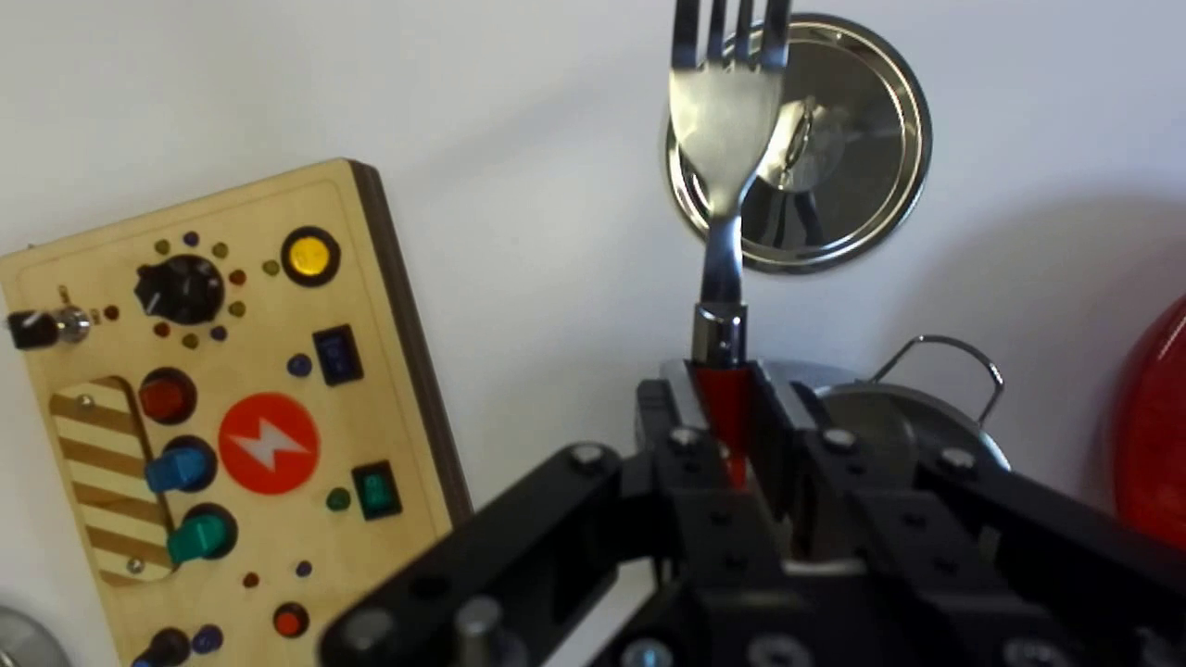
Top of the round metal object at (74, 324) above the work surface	3.2 cm
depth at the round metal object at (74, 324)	27.1 cm
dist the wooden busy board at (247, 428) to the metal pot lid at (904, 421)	23.9 cm
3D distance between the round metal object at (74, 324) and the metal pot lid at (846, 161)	31.1 cm
